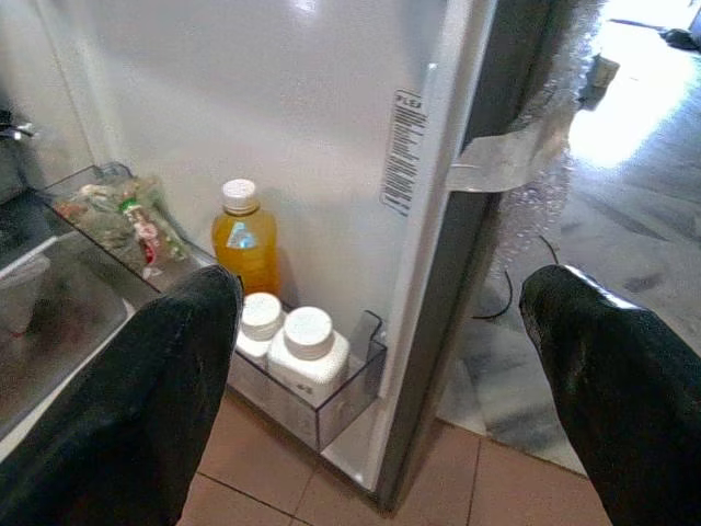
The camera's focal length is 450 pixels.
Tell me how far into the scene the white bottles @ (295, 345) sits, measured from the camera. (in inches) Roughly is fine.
It's about 15 in away.
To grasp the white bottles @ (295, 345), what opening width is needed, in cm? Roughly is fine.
The white bottles @ (295, 345): about 7 cm.
